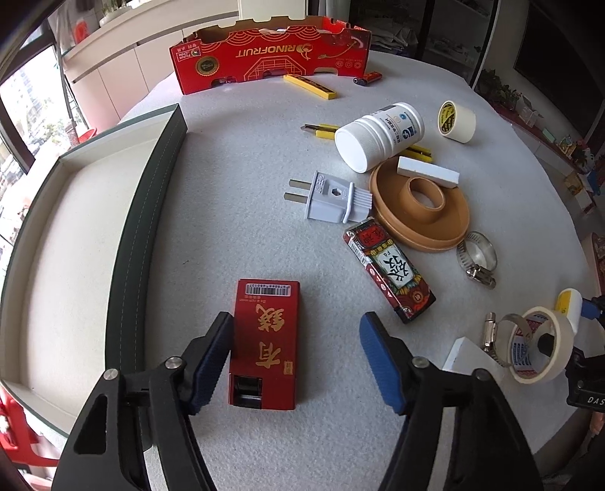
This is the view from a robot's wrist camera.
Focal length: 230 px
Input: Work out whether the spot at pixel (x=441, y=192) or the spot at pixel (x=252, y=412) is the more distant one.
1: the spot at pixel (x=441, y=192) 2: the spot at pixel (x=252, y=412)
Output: 1
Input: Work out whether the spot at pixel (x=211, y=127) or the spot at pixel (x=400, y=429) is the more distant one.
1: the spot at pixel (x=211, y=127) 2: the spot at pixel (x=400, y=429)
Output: 1
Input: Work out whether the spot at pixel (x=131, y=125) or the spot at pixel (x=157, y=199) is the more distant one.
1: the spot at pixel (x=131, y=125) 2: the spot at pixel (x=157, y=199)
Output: 1
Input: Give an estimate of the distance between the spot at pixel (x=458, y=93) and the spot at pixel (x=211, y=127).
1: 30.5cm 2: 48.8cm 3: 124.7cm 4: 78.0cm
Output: 2
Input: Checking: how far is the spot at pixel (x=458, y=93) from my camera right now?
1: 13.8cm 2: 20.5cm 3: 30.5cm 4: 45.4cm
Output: 3
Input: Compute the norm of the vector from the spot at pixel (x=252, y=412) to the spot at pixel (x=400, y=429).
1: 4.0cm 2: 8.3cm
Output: 2
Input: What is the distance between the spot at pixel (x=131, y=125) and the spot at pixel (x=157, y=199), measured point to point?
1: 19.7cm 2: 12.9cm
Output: 2
